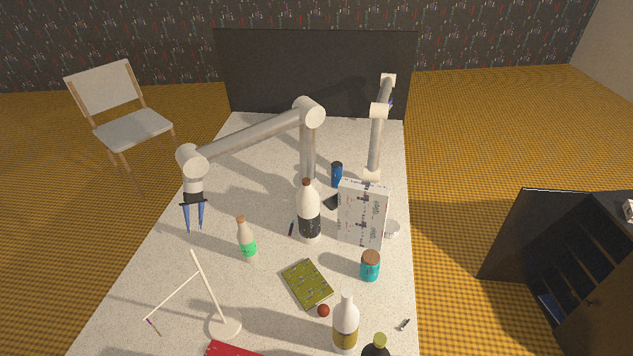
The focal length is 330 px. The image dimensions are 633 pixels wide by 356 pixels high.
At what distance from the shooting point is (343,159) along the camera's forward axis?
172.9 cm

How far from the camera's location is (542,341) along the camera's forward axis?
1.60 metres

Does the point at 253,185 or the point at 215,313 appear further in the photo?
the point at 253,185

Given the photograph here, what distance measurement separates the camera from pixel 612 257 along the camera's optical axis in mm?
1289

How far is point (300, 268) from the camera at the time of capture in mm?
1221

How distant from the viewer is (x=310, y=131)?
1.25 meters

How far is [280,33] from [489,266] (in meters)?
1.70

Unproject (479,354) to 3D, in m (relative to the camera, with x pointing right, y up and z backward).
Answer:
(0.781, -0.845, -1.566)

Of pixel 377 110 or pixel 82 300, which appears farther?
pixel 82 300

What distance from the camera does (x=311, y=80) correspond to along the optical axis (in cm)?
193.0

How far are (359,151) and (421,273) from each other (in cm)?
80.6

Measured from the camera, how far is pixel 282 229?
138.4 cm

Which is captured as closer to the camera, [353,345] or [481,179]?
[353,345]

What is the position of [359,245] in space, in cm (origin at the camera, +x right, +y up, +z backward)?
(17.0, -26.9, -130.2)

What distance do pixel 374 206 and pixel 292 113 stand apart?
0.44m

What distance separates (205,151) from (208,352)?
2.059 feet

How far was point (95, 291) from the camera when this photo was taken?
1894 millimetres
